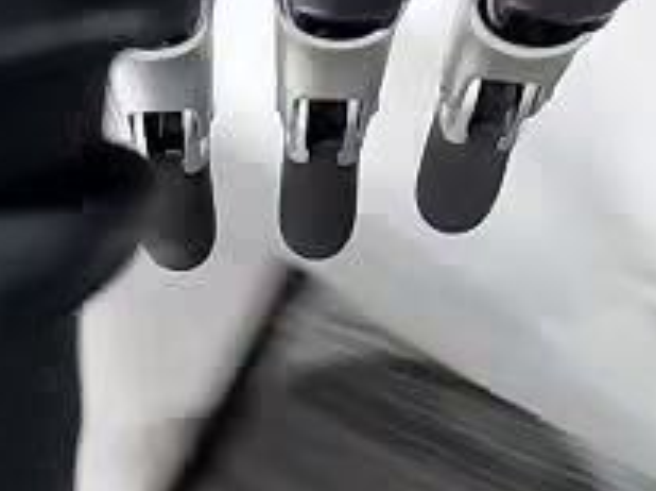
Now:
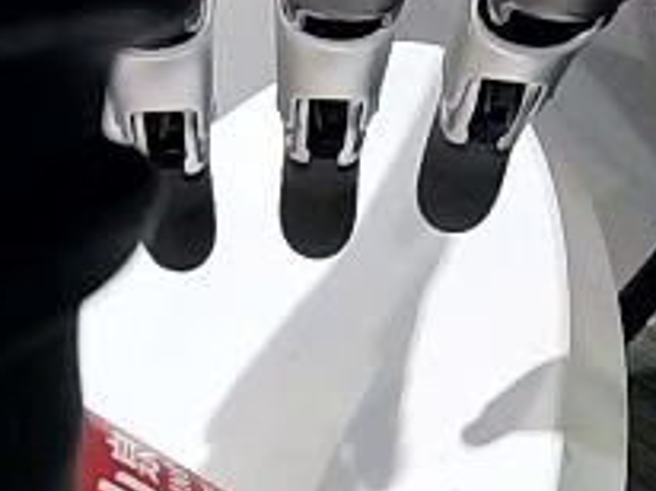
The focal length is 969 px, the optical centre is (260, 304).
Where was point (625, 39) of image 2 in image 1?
hidden
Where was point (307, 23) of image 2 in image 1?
on the gripper
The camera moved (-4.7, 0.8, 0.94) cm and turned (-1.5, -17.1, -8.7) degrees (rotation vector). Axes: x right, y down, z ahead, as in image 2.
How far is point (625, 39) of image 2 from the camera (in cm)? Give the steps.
Match in image 1: hidden, so can't triangulate
Depth ~ 30.2 cm
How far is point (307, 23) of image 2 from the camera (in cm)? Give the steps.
Match in image 1: it moves with the camera, so can't triangulate
Depth ~ 11.8 cm
